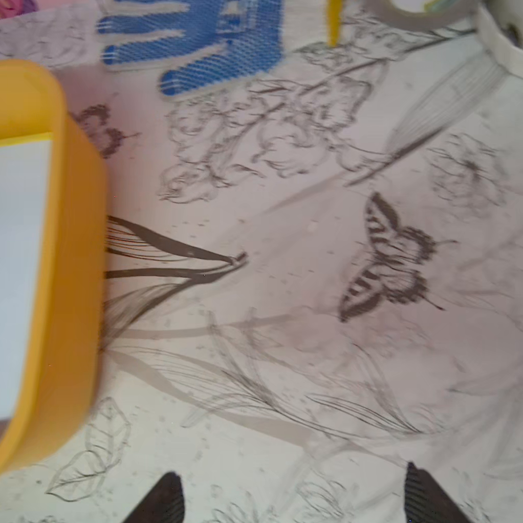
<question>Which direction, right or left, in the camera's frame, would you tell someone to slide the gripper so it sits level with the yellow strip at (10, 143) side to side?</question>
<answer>Left.</answer>
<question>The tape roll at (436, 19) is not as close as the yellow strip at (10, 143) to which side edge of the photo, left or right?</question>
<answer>Left.</answer>
